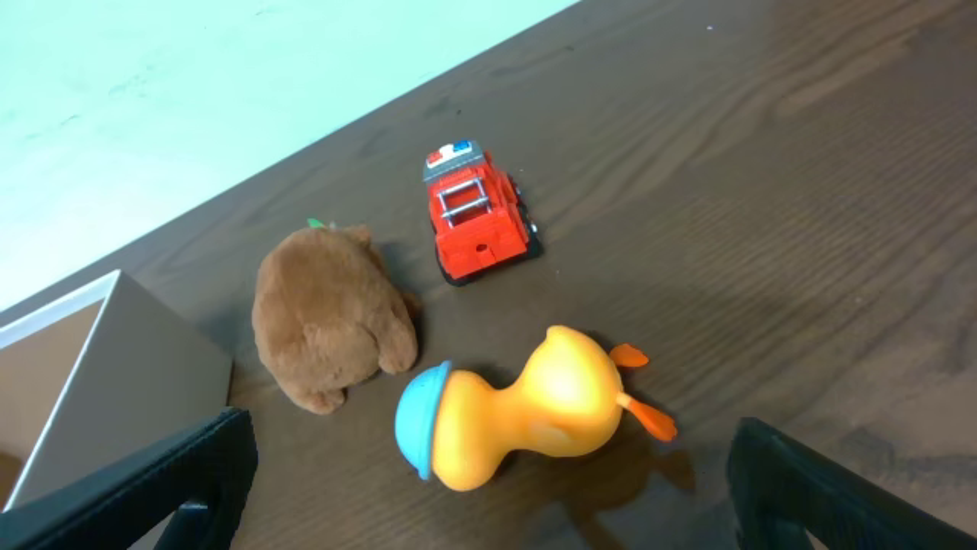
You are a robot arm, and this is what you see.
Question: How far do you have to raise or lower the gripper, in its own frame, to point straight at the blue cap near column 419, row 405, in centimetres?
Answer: 7.2 down

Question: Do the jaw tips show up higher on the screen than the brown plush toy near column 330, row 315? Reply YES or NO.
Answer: NO

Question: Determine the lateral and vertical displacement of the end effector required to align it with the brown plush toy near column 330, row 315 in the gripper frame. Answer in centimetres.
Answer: 8.2 left, 5.8 down

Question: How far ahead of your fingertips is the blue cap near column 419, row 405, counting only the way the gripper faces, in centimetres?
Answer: 10.2

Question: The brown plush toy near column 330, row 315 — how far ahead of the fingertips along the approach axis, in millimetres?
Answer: 156

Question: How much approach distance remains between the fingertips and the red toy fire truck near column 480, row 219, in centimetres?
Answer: 19.6

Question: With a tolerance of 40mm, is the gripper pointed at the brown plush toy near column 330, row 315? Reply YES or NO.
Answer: NO

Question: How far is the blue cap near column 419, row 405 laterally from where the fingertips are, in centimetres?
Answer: 2.9 left

